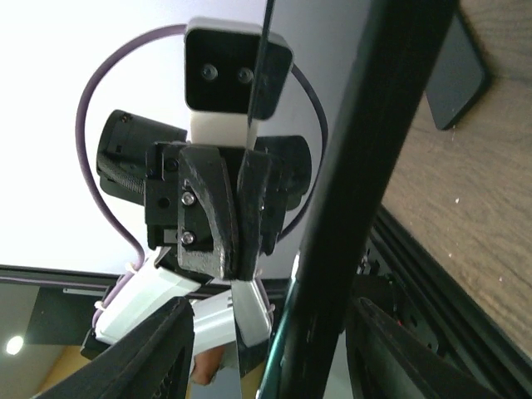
<question>What lateral offset separates the dark phone @ column 459, row 81 from the gripper's fingertips (metres)? A rough figure will do.</question>
<answer>0.19 to the right</answer>
<question>After a 0.66 metres push forward along its pointing axis, is the end effector still shy of the dark phone @ column 459, row 81?</question>
<answer>No</answer>
<question>Operator here: in the gripper camera, should I jog up or down to aim at the dark phone @ column 459, row 81?</question>
<answer>up</answer>
